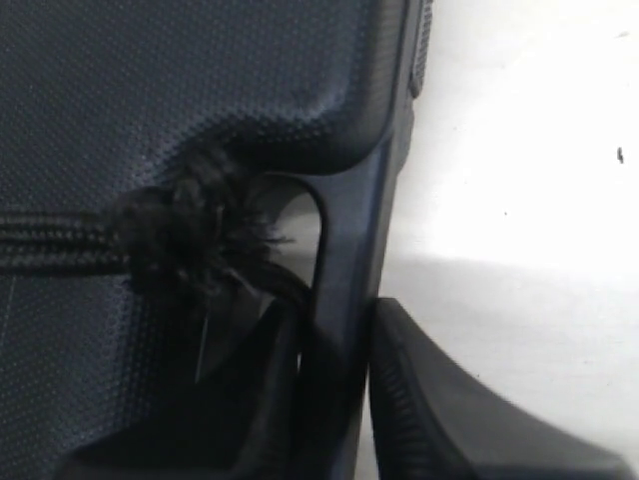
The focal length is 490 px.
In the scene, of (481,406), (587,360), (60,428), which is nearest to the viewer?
(481,406)

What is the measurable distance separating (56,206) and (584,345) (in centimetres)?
14.7

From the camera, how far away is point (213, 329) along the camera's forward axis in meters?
0.113

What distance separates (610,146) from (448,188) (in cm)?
4.9

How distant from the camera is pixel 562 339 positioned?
0.149 m

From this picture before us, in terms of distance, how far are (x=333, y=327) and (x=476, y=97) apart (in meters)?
0.098

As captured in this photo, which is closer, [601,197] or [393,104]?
[393,104]

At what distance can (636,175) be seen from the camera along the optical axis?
14.8cm

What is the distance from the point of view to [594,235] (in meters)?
0.150

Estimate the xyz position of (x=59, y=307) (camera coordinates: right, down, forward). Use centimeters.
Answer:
(-5.6, 1.9, 10.7)

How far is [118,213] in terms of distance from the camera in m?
0.103

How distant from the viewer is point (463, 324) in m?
0.155

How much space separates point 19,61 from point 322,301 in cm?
8.9

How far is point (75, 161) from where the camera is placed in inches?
4.30

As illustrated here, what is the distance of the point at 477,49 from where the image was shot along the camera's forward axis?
164 millimetres

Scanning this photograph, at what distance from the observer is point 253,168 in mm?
111

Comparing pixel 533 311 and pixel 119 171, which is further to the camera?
pixel 533 311

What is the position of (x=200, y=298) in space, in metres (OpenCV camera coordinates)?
(-0.026, 0.017, 0.110)

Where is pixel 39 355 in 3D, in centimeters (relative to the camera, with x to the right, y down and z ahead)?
(-6.0, 2.9, 10.7)

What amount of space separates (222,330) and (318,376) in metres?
0.043

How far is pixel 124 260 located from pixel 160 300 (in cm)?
1.1

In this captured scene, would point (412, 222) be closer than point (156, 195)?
No

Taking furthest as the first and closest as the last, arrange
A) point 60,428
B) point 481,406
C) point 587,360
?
1. point 587,360
2. point 60,428
3. point 481,406
